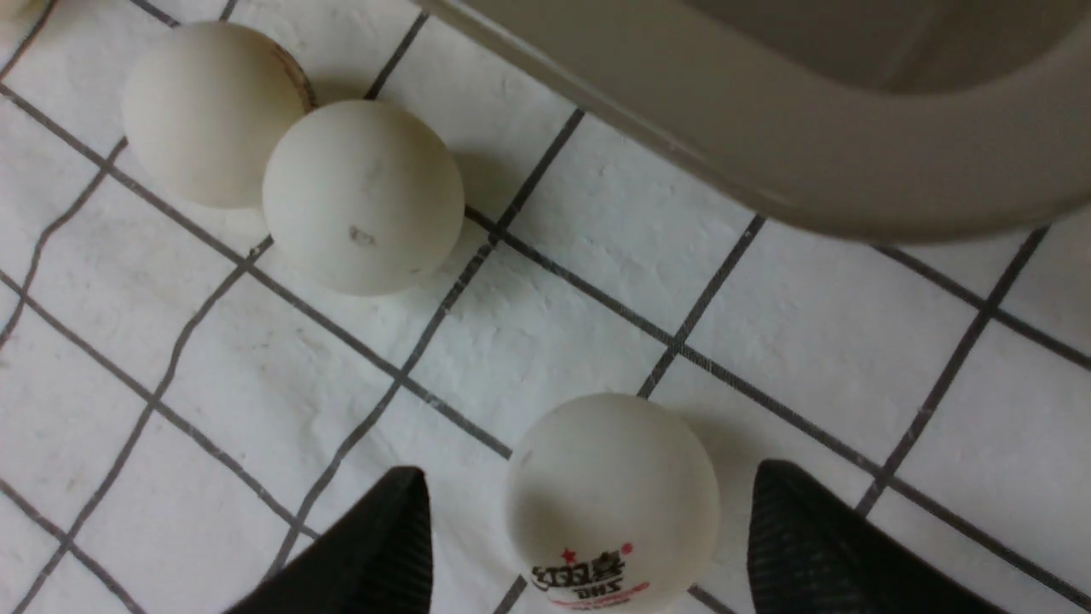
Input: Edge to edge, how wide is the plain ball at (x=365, y=207)? [centimeters] Roughly is fine.
Output: 4 centimeters.
